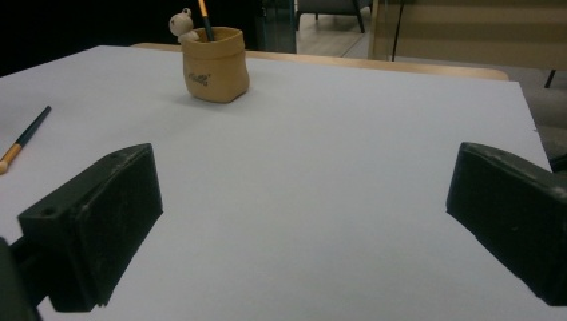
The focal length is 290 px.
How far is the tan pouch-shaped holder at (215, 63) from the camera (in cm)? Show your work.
Physical span ~ 7.7 cm
Edges: (184, 68), (245, 62)
Span in pixels = sqrt((245 - 184)**2 + (68 - 62)**2) = 61 px
Distance from the camera = focal length * physical span / span in pixels = 290 * 7.7 / 61 = 36.6 cm
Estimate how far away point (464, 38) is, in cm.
133.4
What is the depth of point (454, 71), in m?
0.45
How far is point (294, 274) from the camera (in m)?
0.17
